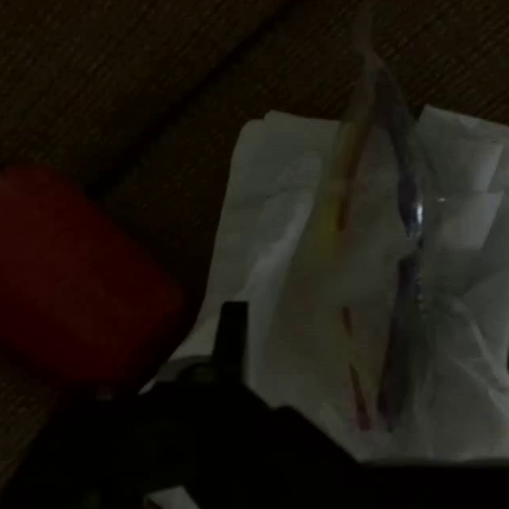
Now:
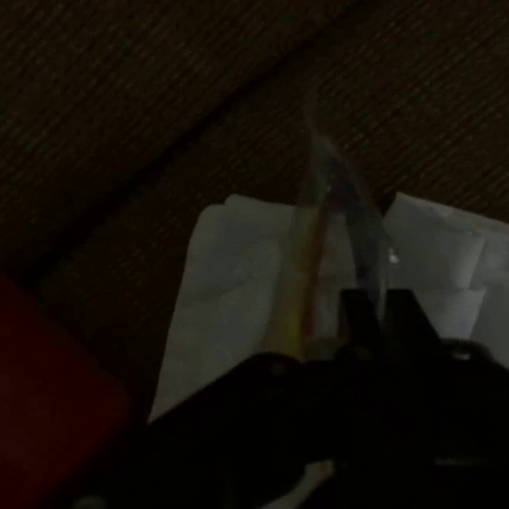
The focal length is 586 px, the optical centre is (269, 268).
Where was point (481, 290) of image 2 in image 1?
[499, 194]
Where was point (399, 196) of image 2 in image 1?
[427, 108]
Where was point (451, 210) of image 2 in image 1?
[476, 121]
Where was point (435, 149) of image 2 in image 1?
[464, 61]
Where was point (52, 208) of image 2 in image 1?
[111, 126]
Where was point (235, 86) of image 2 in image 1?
[273, 7]
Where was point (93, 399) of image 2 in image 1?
[151, 289]
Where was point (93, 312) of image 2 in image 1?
[150, 220]
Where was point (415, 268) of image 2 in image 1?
[441, 175]
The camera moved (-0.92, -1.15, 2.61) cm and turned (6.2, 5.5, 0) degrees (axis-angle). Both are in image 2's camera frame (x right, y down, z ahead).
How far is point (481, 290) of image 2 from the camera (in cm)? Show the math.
Match in image 1: (499, 194)
Lens distortion: small
With the camera's turn undone = (499, 194) rotated by (-6.2, -5.5, 0) degrees = (435, 259)
Shift in x = 435 - 481 = -46 px
Pixels from centre = 435 - 269 = 166 px
Depth = (focal length × move right - pixels from centre × move ahead) / shift = (586 × (-0.92) - 166 × 2.61) / (-46) = (-539.12 - 433.26) / (-46) = -972.38 / (-46) = 21.1 cm
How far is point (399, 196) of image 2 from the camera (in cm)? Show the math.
Match in image 1: (427, 108)
Lens distortion: small
With the camera's turn undone = (427, 108) rotated by (-6.2, -5.5, 0) degrees = (365, 177)
Shift in x = 365 - 399 = -34 px
Pixels from centre = 365 - 269 = 96 px
Depth = (focal length × move right - pixels from centre × move ahead) / shift = (586 × (-0.92) - 96 × 2.61) / (-34) = (-539.12 - 250.56) / (-34) = -789.68 / (-34) = 23.2 cm
